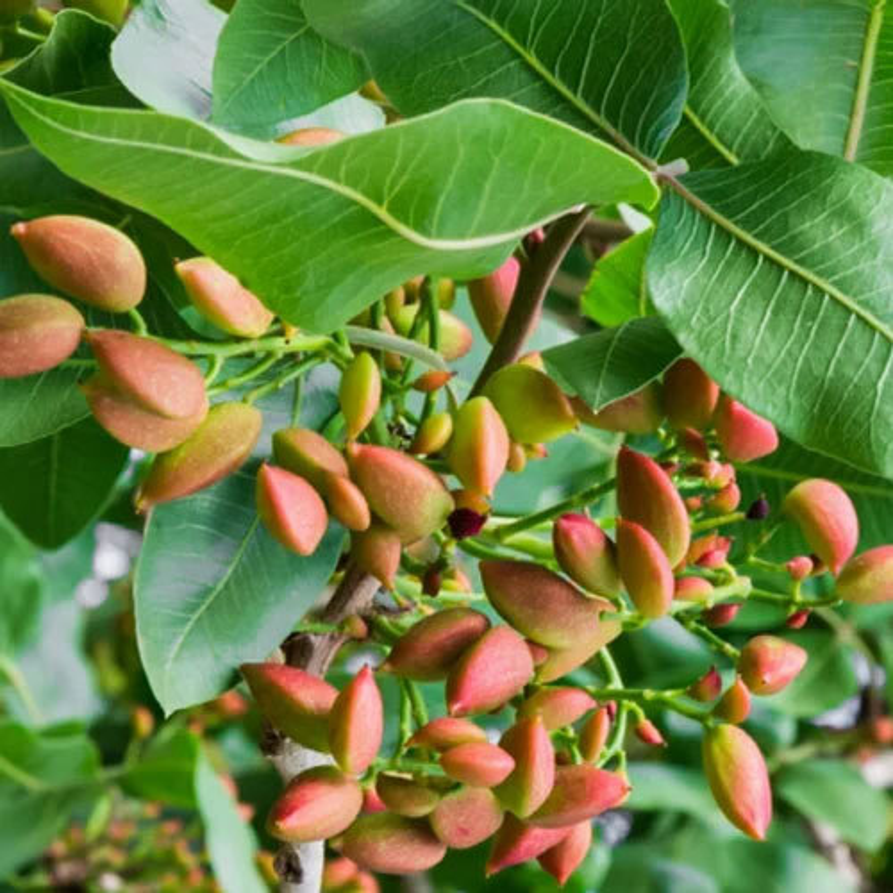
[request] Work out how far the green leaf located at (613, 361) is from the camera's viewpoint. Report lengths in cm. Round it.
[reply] 36 centimetres.
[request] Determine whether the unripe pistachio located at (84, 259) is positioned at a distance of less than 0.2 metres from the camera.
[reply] No.
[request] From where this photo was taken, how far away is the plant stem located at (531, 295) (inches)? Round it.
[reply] 15 inches.
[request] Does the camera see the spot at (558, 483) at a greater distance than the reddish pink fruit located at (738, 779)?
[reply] Yes.
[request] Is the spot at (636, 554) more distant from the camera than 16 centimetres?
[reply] Yes.
